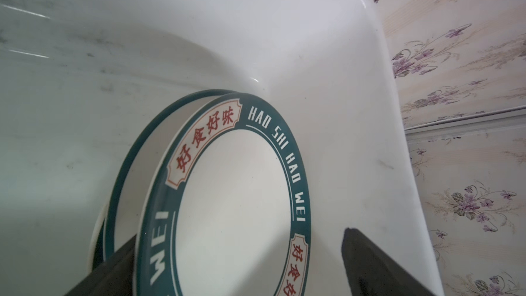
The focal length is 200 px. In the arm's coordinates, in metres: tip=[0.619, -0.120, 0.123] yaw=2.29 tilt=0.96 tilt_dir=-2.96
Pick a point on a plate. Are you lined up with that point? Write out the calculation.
Plate: pixel (144, 156)
Spot straight below the gripper: (212, 229)
Gap right in the image: about -0.044 m
Gap up in the image: about 0.041 m
Image right, in the arm's axes = (cos(yaw), sin(yaw)) = (cos(2.29), sin(2.29)) = (-0.659, 0.752)
Image up, in the arm's axes = (-sin(yaw), cos(yaw)) = (-0.752, -0.659)
Move = gap right * image right + gap up * image up = -0.044 * (-0.659, 0.752) + 0.041 * (-0.752, -0.659) = (-0.002, -0.060) m
Goal = tip + move = (0.619, -0.120) + (-0.002, -0.060) = (0.617, -0.180) m
Distance to move = sqrt((-0.002)^2 + (-0.060)^2) = 0.060 m
Lined up (within 0.02 m)? 0.060 >= 0.02, so no
